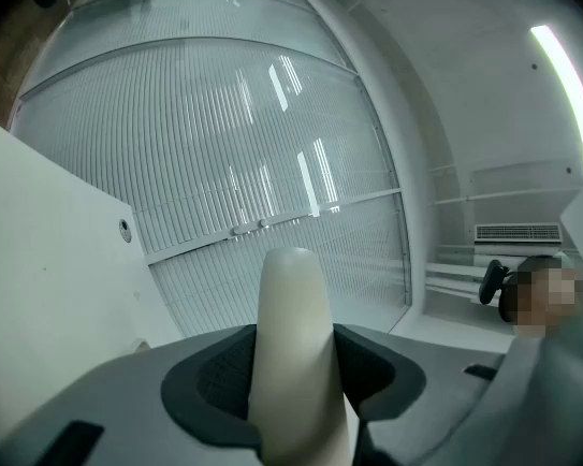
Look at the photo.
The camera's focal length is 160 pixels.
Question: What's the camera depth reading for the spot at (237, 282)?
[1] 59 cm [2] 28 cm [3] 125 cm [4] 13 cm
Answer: [1]

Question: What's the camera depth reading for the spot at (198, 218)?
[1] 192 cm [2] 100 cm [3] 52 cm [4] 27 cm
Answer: [3]

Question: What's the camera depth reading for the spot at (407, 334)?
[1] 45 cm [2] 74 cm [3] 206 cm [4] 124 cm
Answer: [4]

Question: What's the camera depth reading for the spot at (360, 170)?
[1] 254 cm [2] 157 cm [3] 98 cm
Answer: [3]

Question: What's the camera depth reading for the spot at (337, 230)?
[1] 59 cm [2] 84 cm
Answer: [2]

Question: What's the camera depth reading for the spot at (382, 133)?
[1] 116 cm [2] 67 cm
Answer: [1]

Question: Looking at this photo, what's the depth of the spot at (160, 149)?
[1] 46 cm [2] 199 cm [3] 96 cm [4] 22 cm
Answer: [1]

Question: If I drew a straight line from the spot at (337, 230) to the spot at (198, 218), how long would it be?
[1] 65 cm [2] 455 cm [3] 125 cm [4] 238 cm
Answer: [1]

